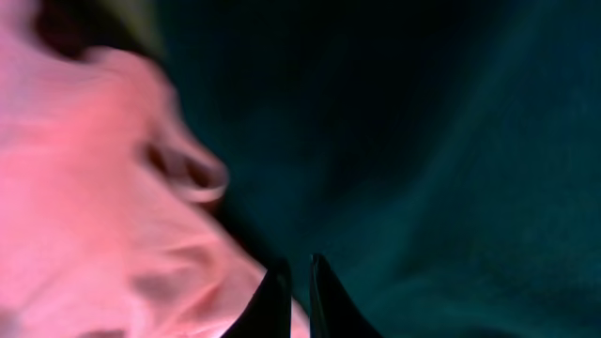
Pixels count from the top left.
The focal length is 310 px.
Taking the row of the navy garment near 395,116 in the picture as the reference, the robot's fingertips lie below it.
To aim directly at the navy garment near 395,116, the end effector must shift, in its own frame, up.
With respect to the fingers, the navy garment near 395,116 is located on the right.
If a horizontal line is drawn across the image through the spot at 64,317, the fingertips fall above it.
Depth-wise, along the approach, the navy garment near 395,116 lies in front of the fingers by 1.1 in.
